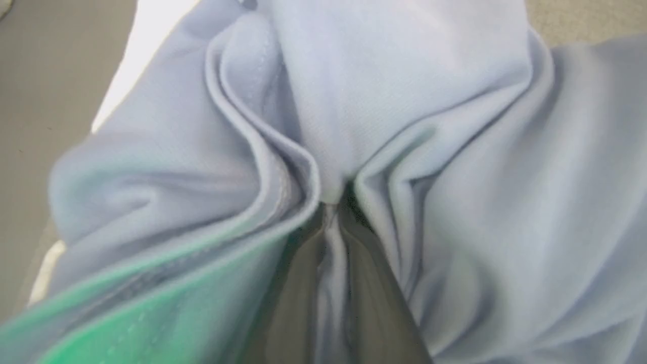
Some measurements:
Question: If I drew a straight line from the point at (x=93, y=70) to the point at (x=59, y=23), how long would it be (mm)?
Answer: roughly 253 mm

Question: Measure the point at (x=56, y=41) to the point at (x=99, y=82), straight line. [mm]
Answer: Roughly 252 mm in a straight line.

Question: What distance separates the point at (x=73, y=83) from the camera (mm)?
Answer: It's about 642 mm away.

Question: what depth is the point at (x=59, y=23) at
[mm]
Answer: Roughly 692 mm from the viewpoint.

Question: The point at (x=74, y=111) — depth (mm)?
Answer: Depth: 627 mm.

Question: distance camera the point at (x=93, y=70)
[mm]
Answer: Approximately 640 mm.

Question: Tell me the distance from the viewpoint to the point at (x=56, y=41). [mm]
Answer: Somewhere near 680 mm.

